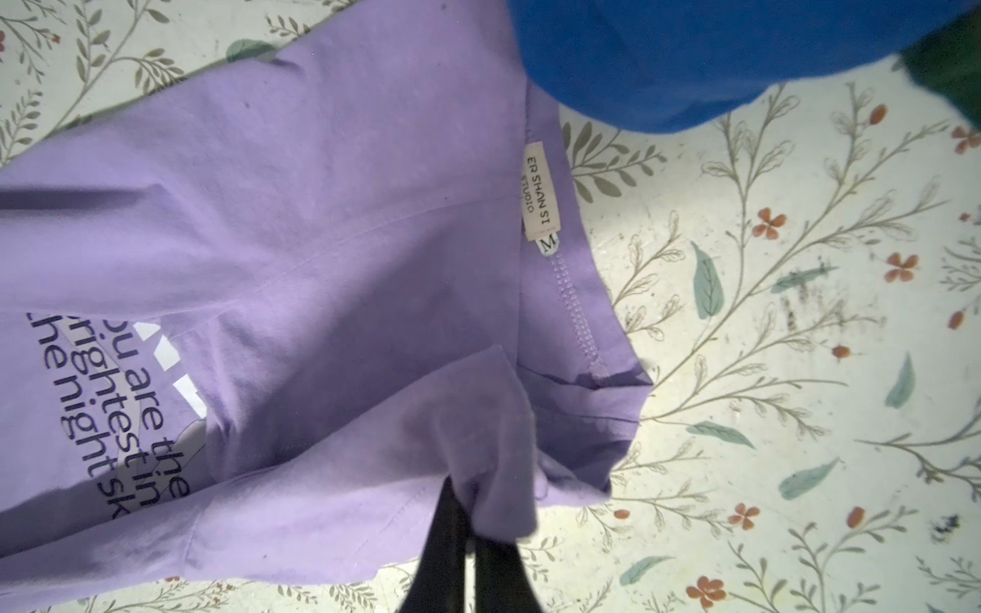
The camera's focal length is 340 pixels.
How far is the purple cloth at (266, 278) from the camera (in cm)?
16.3
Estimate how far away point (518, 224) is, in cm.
16.1
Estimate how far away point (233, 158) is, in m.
0.157
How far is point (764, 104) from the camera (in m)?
0.150
